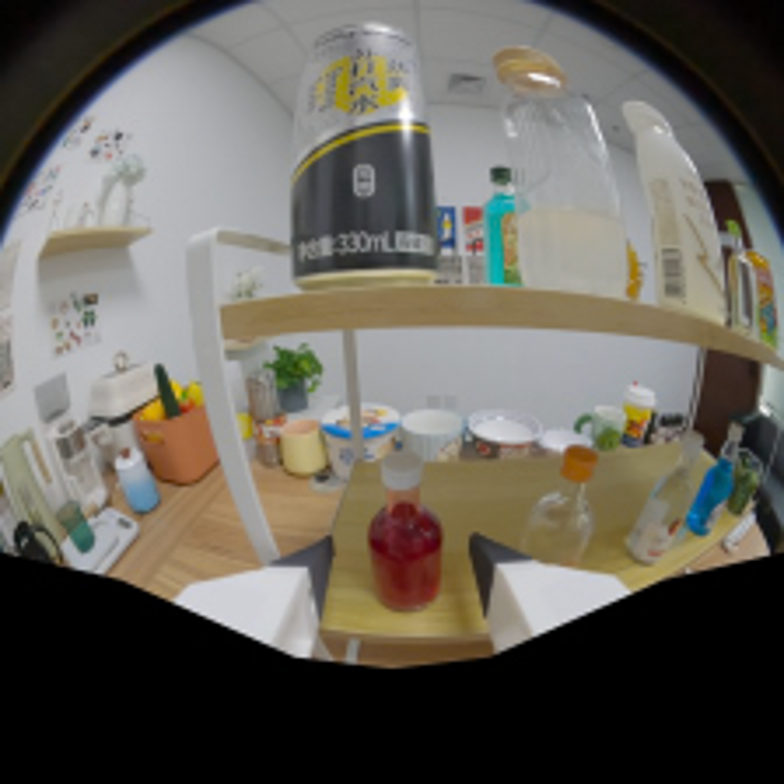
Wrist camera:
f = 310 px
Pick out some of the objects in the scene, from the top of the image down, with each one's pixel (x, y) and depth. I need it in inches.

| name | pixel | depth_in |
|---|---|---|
| teal green bottle | [498, 215] | 7.1 |
| green potted plant | [299, 372] | 50.4 |
| white ceramic bowl | [435, 435] | 20.0 |
| white ceramic bowl | [561, 439] | 23.4 |
| orange basket | [180, 449] | 18.7 |
| yellow cup | [302, 453] | 21.3 |
| clear glass bottle | [558, 530] | 4.8 |
| red liquid bottle | [404, 540] | 4.9 |

